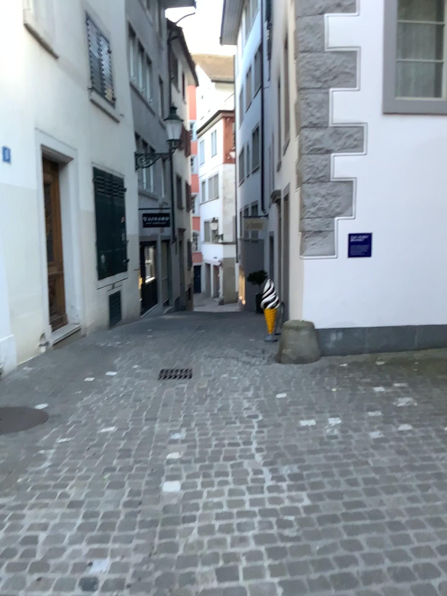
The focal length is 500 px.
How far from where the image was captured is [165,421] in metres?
3.88

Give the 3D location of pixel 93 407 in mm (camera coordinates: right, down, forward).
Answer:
(-1114, 999, 4270)

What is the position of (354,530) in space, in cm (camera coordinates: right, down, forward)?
(59, 108, 224)

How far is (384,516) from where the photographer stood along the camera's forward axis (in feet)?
7.64

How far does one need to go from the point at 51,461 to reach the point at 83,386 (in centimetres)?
179

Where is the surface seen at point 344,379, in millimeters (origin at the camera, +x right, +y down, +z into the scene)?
(1194, 861, 4852)

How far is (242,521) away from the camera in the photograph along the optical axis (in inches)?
93.3

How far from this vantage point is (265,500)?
2.56 meters

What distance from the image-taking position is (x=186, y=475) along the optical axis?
2910 millimetres

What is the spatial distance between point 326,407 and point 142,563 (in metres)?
2.25

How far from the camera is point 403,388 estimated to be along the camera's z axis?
4414mm

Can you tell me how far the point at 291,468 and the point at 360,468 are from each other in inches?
15.7

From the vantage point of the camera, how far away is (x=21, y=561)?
2.12m

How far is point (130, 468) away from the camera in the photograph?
3035 mm

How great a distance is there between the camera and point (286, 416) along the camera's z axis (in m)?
3.82
